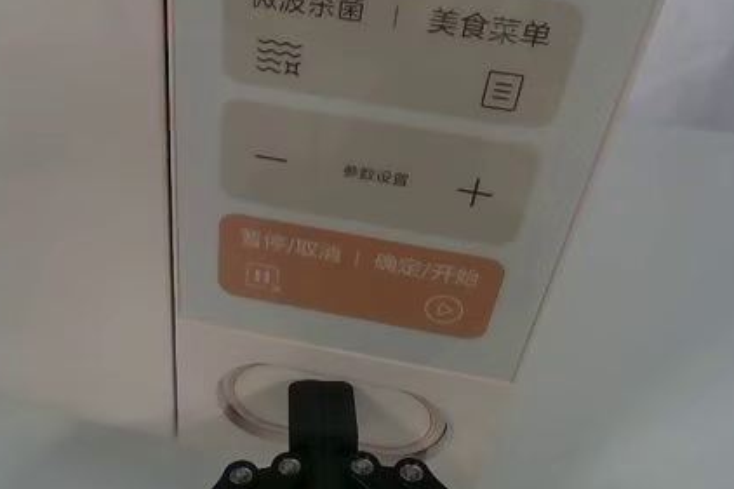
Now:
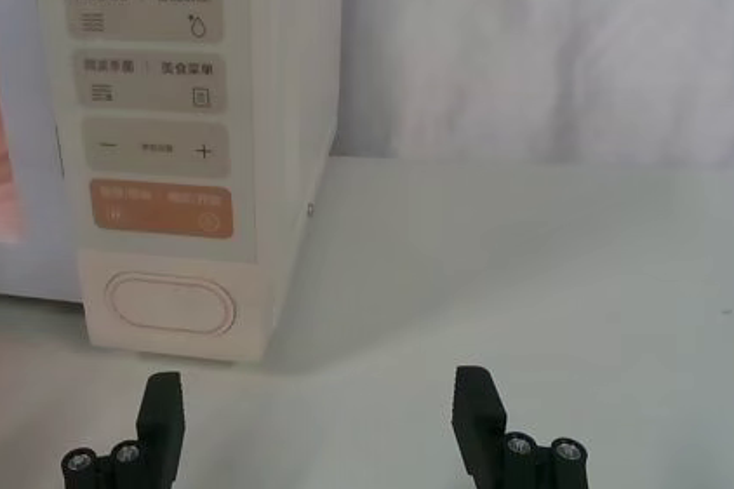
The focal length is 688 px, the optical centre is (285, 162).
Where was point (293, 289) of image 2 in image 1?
hidden
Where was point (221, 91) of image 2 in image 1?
[553, 83]
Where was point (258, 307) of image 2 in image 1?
[487, 434]
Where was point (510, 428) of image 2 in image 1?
out of view
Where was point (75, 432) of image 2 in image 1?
out of view
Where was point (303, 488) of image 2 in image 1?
out of view
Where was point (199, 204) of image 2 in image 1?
[433, 280]
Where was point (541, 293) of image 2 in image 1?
out of view
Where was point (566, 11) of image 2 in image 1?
out of view
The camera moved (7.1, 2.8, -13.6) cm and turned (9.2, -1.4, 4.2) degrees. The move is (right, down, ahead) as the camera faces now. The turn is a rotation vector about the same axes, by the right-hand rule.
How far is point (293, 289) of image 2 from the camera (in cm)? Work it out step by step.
Same point in image 1: hidden, so can't triangulate
Depth ~ 37.7 cm
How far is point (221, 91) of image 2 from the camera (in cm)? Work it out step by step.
Same point in image 1: (553, 83)
Lens distortion: small
Corrected for the turn = (553, 83) rotated by (-9.2, 1.4, -4.2) degrees = (568, 173)
Parallax in x = 568 - 221 = 347 px
Pixels from centre = 568 - 285 = 283 px
Depth = (focal length * move right - pixels from centre * move ahead) / parallax = (688 * 7.1 - 283 * (-13.6)) / 347 = (4884.8 - (-3848.8)) / 347 = 8733.6 / 347 = 25.2 cm
